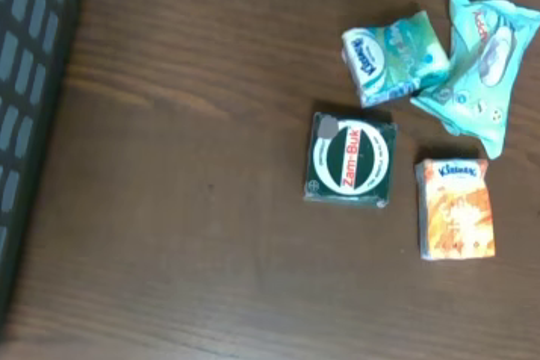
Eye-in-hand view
Would the orange pack at (454, 198) go between two walls 3.5 centimetres apart? (Y/N) Answer: N.
How far off is the orange pack at (454, 198) from the green box at (354, 142)? Use centimeters. Leave out the unit. Answer: 8
Determine whether the green box is narrower than 10 centimetres. (Y/N) Answer: Y.
